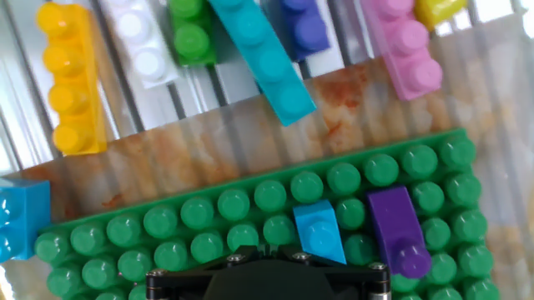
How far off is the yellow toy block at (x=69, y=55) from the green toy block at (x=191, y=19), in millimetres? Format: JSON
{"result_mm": 103}
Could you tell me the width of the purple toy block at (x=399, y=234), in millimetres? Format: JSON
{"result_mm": 35}
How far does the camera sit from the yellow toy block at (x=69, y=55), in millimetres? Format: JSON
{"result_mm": 306}
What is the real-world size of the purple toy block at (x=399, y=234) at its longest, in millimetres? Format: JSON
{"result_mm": 70}
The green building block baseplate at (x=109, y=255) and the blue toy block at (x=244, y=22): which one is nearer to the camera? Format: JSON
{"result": "blue toy block"}
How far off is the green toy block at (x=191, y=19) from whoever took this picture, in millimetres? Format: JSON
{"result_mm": 311}
